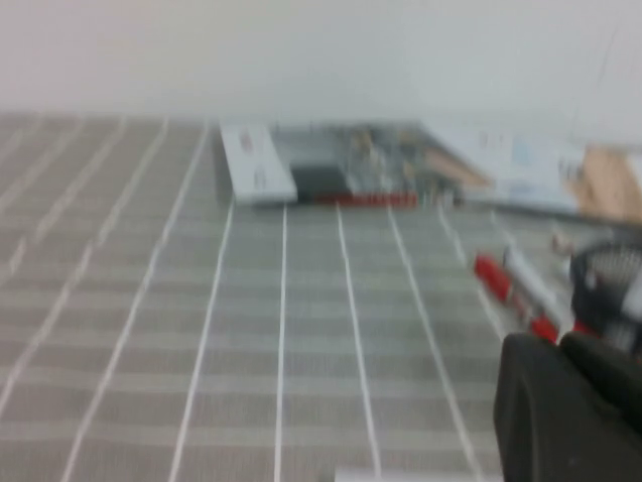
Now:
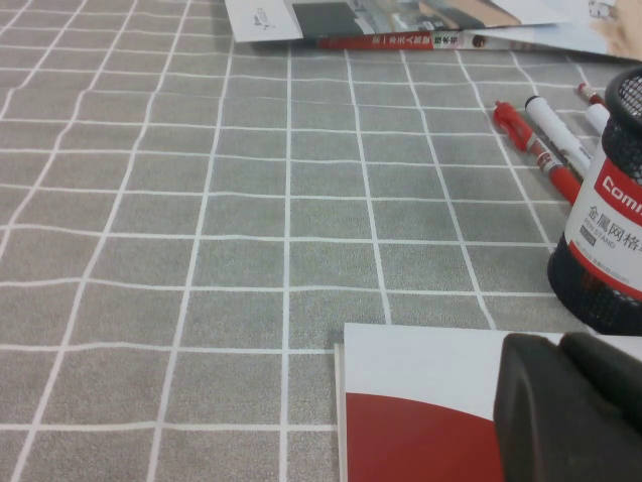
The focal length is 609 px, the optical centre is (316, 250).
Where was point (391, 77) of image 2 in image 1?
[379, 232]
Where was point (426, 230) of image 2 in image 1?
[414, 380]
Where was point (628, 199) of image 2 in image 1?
hidden
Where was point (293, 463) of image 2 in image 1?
out of view
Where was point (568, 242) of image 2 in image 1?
hidden
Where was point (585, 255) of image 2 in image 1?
hidden
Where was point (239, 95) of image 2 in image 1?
[237, 249]
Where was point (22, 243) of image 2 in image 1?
[24, 395]
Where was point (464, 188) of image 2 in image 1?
[449, 338]
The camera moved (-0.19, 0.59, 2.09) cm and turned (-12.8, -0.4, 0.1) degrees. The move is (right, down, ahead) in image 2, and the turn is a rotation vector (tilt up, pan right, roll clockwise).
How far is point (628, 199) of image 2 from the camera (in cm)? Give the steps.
In image 1: hidden, so can't triangulate
Depth ≈ 25.6 cm
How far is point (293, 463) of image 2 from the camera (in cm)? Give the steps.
In image 1: out of view, so can't triangulate
Depth ≈ 23.2 cm
